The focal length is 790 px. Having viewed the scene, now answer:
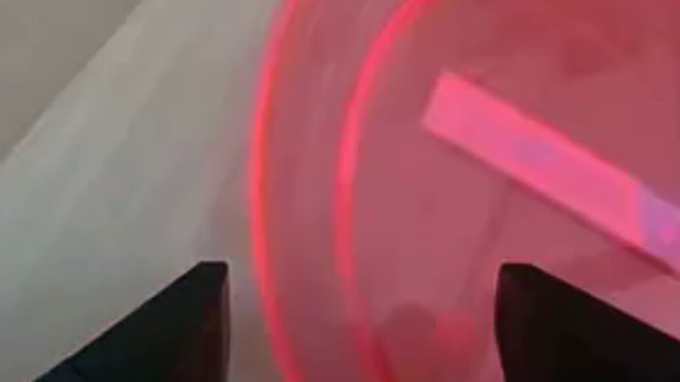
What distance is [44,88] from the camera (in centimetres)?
11.2

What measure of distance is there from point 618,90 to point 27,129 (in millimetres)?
105

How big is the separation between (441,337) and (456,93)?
42mm

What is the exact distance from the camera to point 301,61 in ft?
0.418

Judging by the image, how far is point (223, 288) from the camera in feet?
0.321

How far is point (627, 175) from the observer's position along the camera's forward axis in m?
0.144

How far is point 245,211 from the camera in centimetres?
11.8

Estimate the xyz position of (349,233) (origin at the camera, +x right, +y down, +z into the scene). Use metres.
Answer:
(0.001, 0.006, 0.123)

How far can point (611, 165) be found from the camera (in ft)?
0.470

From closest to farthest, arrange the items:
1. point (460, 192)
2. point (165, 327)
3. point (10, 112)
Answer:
point (165, 327) → point (10, 112) → point (460, 192)

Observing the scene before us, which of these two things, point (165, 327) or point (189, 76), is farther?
point (189, 76)

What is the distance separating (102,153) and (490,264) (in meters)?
0.064

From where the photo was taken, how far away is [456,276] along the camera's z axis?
12.8cm

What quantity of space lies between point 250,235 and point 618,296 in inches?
2.52

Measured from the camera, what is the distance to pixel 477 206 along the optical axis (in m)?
0.132

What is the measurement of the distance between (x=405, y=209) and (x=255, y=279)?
0.028 metres

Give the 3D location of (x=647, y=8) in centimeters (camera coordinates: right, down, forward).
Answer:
(6.0, -3.6, 15.7)

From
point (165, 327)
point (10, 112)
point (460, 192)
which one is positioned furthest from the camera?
point (460, 192)

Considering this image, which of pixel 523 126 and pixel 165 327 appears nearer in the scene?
pixel 165 327

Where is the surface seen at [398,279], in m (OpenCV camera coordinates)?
(0.009, 0.014, 0.124)

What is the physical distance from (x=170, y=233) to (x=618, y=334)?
0.061 m

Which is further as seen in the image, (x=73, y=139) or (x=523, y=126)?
(x=523, y=126)

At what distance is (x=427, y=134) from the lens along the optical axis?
0.435 feet
